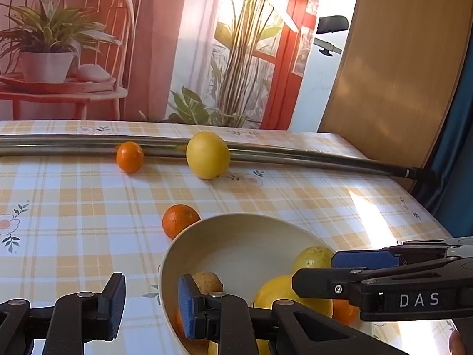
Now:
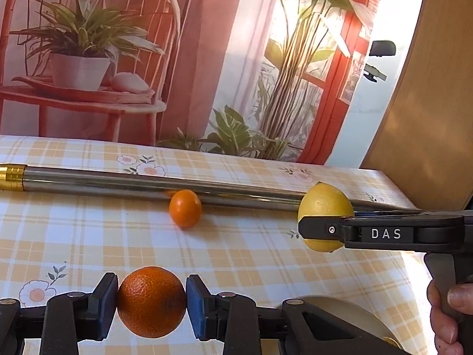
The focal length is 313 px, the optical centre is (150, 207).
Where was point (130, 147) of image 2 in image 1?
[89, 122]
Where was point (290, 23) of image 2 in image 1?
[236, 6]
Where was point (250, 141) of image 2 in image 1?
[208, 118]
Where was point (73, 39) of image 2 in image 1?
[39, 37]
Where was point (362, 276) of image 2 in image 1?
[304, 209]
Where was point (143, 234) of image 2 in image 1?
[94, 179]
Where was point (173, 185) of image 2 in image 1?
[121, 141]
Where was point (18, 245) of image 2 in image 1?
out of view
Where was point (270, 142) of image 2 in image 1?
[228, 117]
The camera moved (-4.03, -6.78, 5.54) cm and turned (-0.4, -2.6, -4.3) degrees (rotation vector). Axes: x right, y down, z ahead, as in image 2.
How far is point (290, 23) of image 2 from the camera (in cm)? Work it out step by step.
In image 1: (236, 6)
Lens distortion: too large to triangulate
Depth ≈ 58.1 cm
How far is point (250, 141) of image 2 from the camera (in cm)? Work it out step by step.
In image 1: (208, 118)
Lens distortion: too large to triangulate
Depth ≈ 78.2 cm
